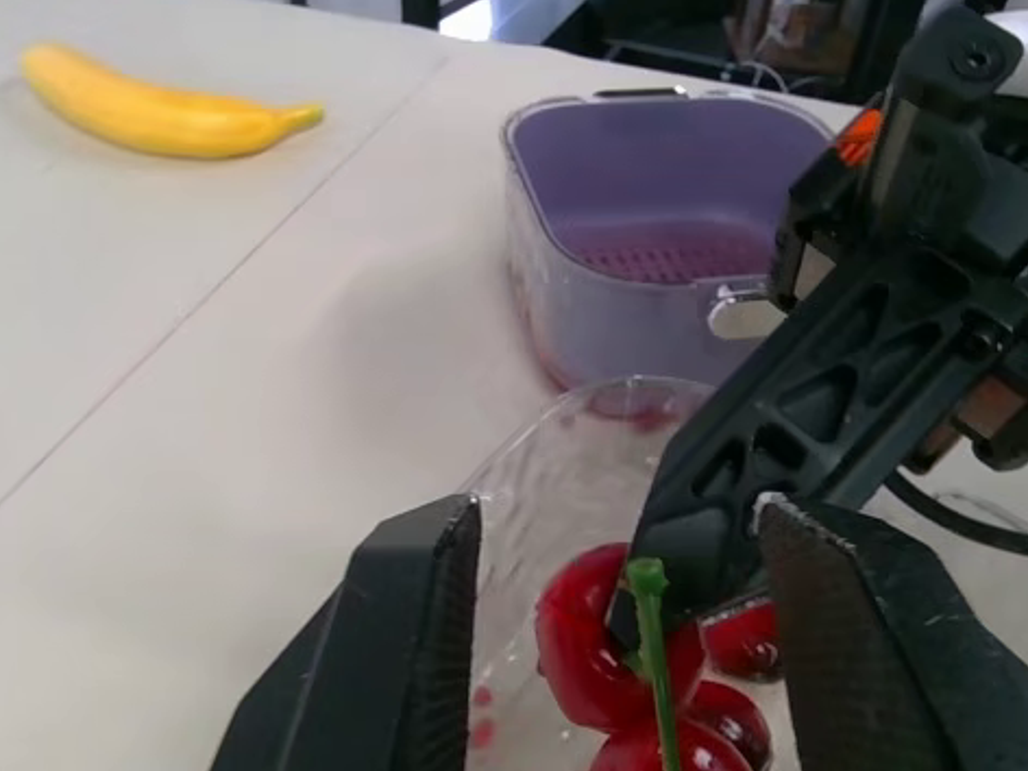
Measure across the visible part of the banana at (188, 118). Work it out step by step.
Real size: about 15.0 cm
Edge pixels: (30, 82), (280, 139)
Size in the image = sqrt((280 - 30)^2 + (139 - 82)^2) = 256 px
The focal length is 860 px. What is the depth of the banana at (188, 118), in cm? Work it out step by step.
Distance from the camera = focal length * real size / size in the image = 860 * 15.0 / 256 = 50.4 cm
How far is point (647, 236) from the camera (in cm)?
42.2
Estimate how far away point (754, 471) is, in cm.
11.6
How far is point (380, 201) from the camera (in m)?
0.455
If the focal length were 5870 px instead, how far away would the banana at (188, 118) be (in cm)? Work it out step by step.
Distance from the camera = focal length * real size / size in the image = 5870 * 15.0 / 256 = 343.9 cm
